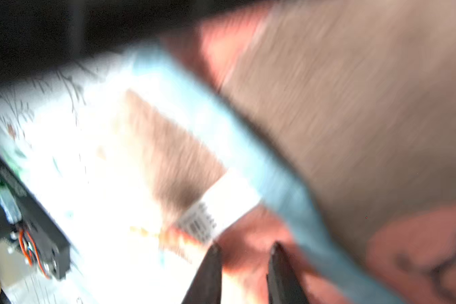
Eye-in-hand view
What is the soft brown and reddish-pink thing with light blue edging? It looks like a piece of cloth, with patches of brown and reddish pink.
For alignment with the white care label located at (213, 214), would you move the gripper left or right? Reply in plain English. The white care label located at (213, 214) lies to the gripper's left.
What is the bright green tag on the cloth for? The tag on the cloth is white rather than green, and its print is too blurry to tell what it's for.
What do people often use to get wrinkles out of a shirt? An iron or a steamer
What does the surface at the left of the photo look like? A bright white surface with dark markings
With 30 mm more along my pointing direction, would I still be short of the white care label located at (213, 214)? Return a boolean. false
